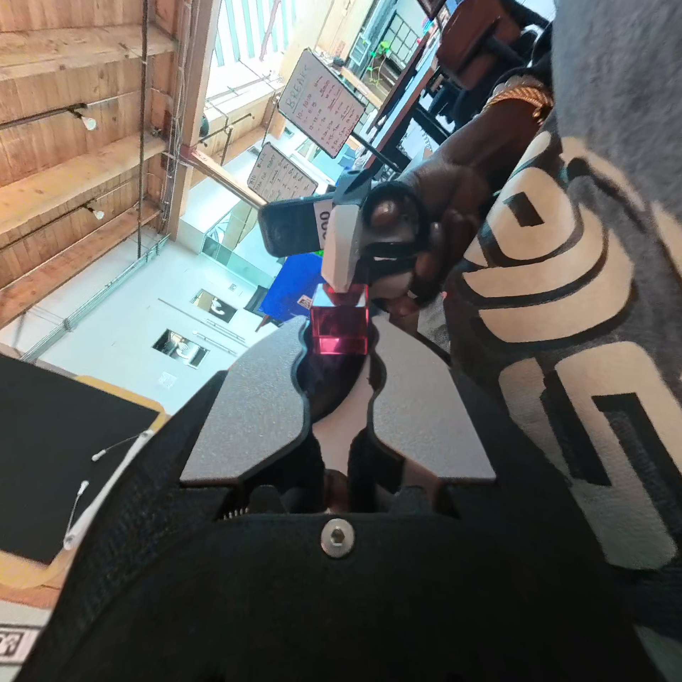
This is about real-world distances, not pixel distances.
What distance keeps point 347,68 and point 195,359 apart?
5.554m

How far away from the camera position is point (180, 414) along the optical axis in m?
0.078

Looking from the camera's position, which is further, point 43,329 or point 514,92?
point 43,329

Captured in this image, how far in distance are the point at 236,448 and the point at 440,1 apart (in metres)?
0.576

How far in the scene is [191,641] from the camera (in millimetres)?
39

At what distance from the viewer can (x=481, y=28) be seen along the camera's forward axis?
136.6 centimetres

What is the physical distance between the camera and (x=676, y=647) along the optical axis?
0.051 metres

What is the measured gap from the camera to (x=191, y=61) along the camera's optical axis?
11.485 feet

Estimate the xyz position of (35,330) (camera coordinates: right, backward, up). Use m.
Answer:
(-4.184, -3.921, 0.139)

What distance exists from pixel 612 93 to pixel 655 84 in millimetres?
17

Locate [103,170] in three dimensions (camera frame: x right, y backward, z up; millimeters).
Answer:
(-2878, -3473, 2072)

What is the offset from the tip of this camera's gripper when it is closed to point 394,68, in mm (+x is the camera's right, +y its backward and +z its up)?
(831, -4272, 4203)

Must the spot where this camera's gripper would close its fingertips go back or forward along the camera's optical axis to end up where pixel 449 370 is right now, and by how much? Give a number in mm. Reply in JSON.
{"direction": "back", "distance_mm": 51}

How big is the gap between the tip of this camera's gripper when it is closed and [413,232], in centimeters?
6.4

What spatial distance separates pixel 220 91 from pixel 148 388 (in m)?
5.137

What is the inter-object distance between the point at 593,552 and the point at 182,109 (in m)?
5.443

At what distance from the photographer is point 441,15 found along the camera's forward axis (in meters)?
2.341

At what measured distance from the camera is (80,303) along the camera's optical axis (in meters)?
4.333

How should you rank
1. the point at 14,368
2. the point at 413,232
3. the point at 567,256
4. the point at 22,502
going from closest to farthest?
the point at 567,256, the point at 413,232, the point at 22,502, the point at 14,368

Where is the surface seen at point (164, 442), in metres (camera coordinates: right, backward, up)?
(-0.043, -0.070, -0.025)

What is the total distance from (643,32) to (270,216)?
213 millimetres

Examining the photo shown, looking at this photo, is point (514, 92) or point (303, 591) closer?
point (303, 591)

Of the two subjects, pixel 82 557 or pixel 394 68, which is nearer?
pixel 82 557

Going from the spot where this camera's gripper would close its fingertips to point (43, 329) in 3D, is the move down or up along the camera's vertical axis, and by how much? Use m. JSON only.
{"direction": "up", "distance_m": 0.155}

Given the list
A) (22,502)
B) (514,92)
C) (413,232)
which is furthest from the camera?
(22,502)

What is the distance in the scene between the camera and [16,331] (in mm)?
3826

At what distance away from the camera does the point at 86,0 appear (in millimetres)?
2546
